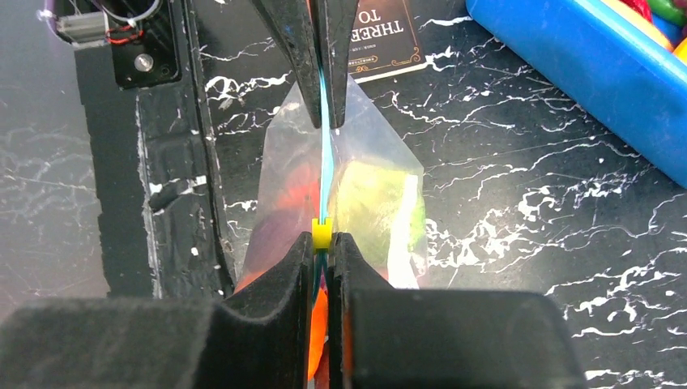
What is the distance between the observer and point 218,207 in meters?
0.373

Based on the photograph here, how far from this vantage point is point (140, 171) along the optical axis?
369 mm

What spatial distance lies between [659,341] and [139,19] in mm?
648

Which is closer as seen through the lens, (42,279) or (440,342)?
(440,342)

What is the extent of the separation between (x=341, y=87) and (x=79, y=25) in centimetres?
41.3

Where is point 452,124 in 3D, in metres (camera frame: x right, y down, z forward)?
(0.119, -0.081, 0.385)

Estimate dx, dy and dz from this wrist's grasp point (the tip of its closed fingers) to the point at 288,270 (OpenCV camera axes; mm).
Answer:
(-8, 3, -49)

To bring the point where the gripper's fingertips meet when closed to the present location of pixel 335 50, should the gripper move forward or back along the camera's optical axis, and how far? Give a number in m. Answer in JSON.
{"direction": "back", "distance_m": 0.021}

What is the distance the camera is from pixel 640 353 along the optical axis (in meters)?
0.360

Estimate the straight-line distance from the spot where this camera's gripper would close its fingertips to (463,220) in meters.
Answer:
0.262

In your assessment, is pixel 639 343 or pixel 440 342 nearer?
pixel 440 342

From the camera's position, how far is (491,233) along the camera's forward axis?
0.372 m

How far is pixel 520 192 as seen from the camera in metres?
0.377

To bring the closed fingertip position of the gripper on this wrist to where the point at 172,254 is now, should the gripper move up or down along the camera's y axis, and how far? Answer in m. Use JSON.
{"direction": "down", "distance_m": 0.042}

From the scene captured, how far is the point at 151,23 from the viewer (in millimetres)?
387

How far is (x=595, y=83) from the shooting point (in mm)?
337

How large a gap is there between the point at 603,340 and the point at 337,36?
41.5 centimetres

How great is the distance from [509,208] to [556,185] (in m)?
0.059

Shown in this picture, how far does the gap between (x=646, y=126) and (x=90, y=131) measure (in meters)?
0.570

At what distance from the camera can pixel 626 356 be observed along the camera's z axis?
360mm

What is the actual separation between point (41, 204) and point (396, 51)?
1.360 feet

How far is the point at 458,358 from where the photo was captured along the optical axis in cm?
3.0

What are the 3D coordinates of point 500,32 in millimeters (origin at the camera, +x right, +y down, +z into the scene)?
(169, -179, 377)

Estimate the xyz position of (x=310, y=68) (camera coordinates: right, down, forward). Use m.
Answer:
(-0.012, -0.049, 0.132)

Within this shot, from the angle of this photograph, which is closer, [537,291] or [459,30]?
[537,291]
